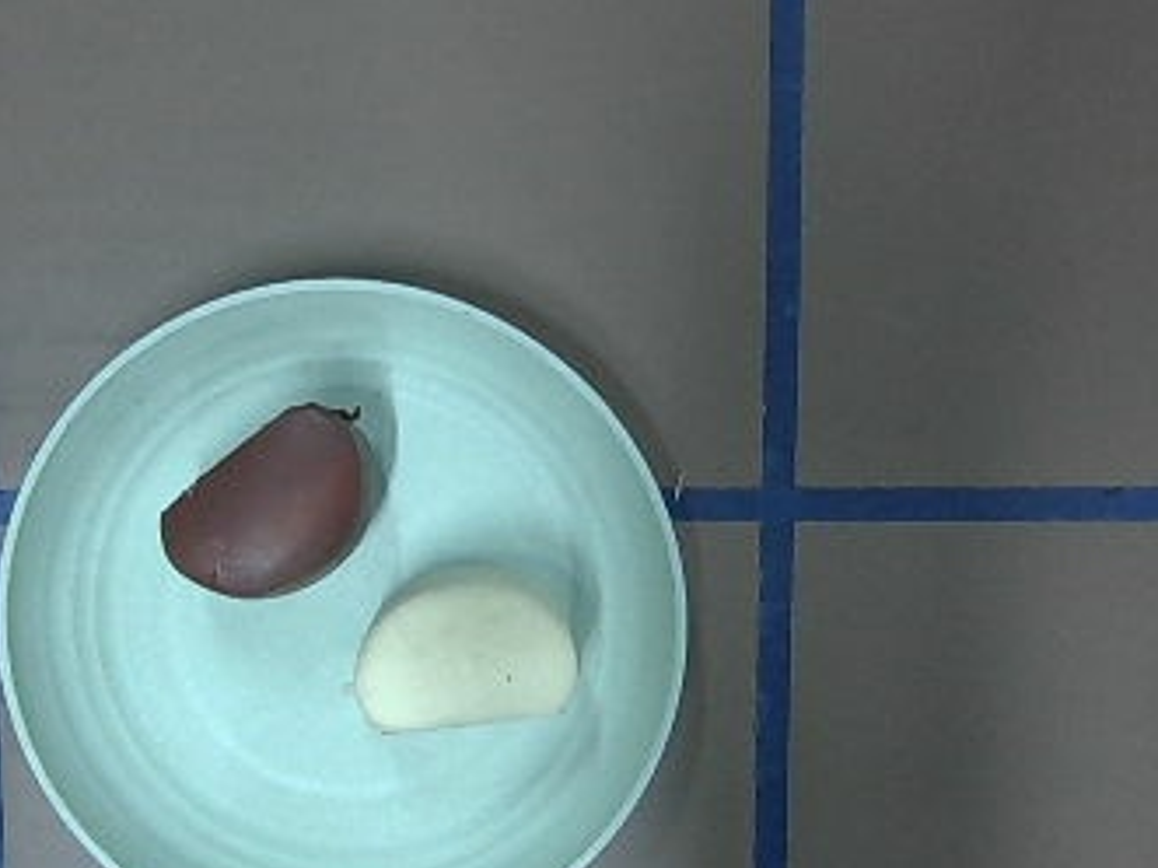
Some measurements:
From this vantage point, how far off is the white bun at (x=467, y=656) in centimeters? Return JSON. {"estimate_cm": 45.1}
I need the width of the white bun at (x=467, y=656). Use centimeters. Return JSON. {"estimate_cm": 5.9}
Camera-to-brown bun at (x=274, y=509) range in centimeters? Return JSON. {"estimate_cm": 44.7}
